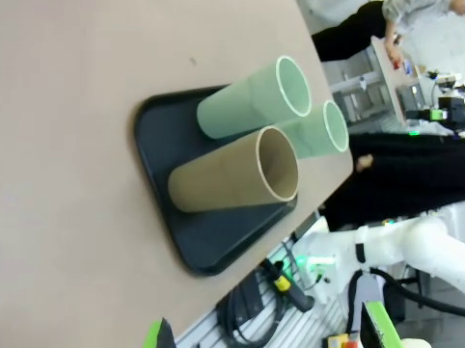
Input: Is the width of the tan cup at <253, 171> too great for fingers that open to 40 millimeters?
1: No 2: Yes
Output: 2
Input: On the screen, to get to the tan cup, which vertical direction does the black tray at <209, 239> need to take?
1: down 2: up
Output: 2
